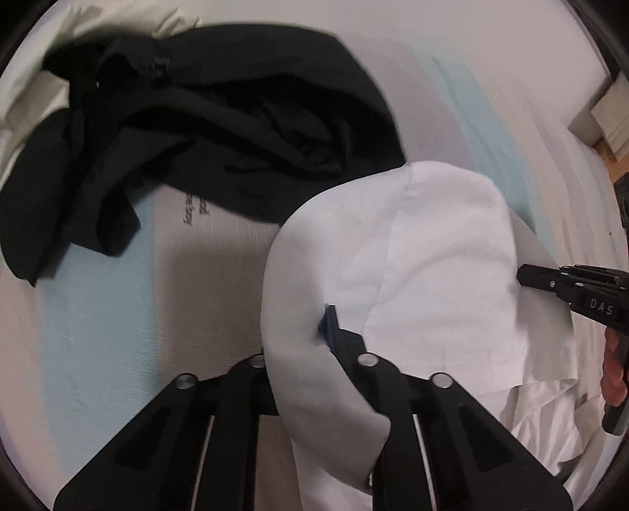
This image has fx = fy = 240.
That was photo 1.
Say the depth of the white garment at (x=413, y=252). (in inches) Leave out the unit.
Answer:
5.4
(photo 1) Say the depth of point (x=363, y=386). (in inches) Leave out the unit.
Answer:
3.0
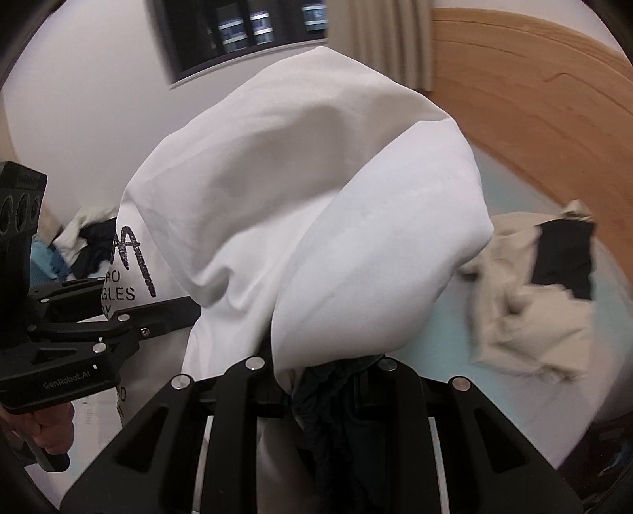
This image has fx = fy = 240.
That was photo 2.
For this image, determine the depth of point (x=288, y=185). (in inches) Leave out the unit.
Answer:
4.5
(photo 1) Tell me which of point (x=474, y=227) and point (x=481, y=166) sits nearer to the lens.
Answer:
point (x=474, y=227)
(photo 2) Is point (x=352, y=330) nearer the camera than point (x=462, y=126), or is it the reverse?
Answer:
point (x=352, y=330)
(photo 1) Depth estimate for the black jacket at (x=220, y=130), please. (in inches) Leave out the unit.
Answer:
5.1
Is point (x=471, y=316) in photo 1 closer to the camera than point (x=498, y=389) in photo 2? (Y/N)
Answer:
Y
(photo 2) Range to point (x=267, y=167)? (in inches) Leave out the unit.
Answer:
4.4
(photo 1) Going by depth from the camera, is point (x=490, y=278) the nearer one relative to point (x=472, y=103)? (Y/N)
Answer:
Y
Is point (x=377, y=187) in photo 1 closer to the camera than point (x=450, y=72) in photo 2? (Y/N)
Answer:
Y
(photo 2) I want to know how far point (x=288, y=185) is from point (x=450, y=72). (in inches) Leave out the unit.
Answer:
40.6
